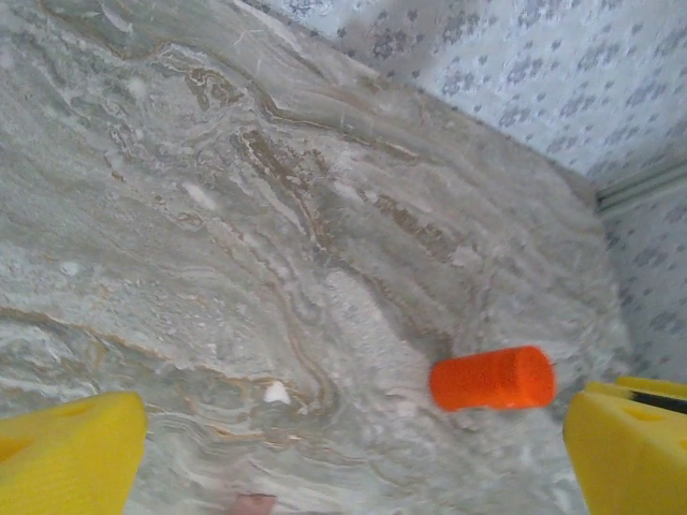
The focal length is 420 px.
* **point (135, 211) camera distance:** 33.2 cm
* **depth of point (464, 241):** 52.8 cm
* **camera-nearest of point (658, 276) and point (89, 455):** point (89, 455)
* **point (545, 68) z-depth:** 55.1 cm
